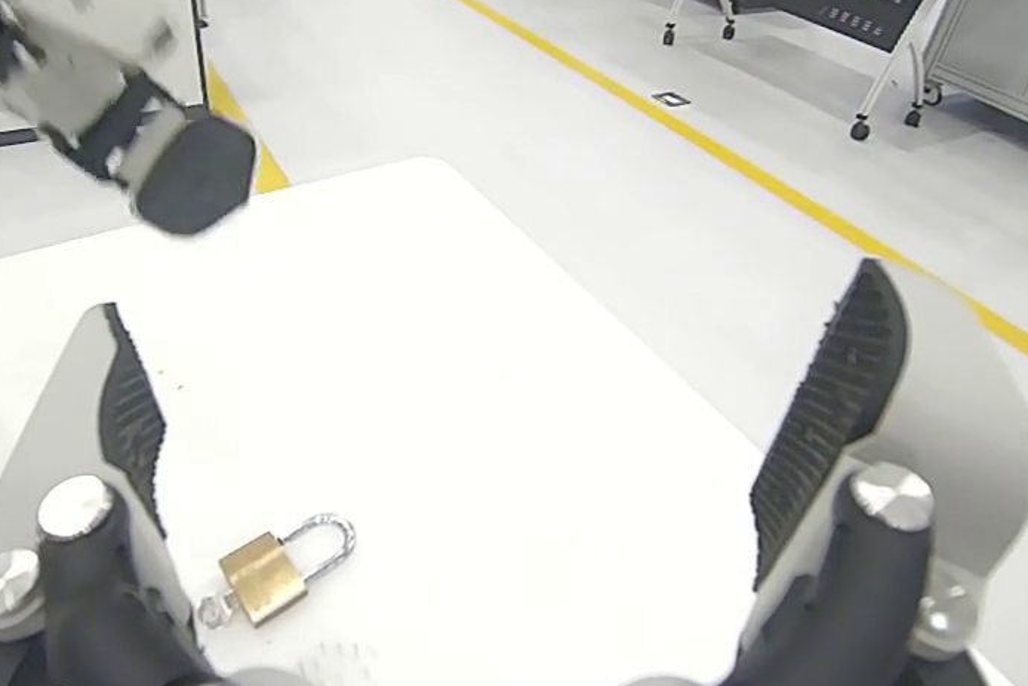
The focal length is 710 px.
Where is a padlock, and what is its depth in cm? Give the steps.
Position in the image: (267, 583)
Edges: (253, 539), (295, 602)
Span in pixels = sqrt((295 - 253)^2 + (602 - 539)^2) = 76 px
Physical span: about 4.5 cm
Distance from the camera = focal length * physical span / span in pixels = 710 * 4.5 / 76 = 42.0 cm
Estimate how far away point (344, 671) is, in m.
0.370
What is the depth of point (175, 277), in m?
0.621
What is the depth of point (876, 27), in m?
2.523
